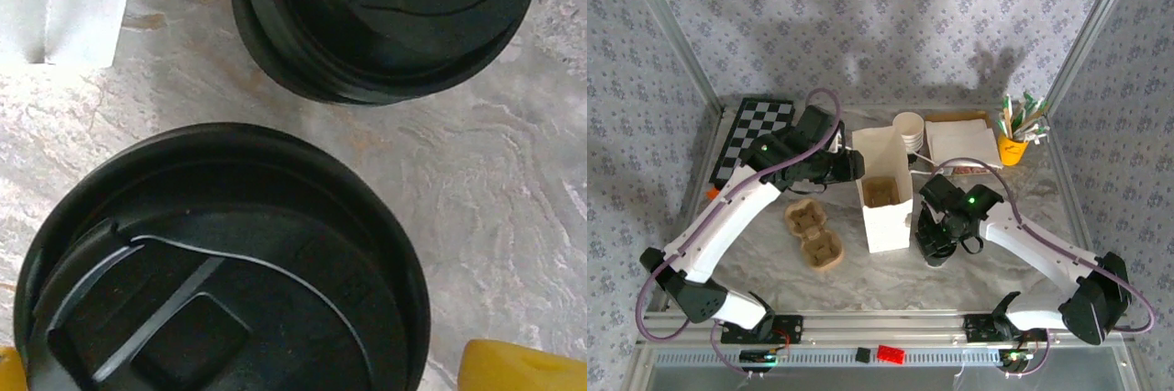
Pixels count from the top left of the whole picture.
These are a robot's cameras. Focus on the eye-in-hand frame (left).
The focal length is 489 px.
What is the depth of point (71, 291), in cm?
8.3
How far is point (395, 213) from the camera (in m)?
0.211
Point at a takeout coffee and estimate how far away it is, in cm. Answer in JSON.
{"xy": [217, 320], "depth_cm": 8.7}
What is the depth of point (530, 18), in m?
0.192
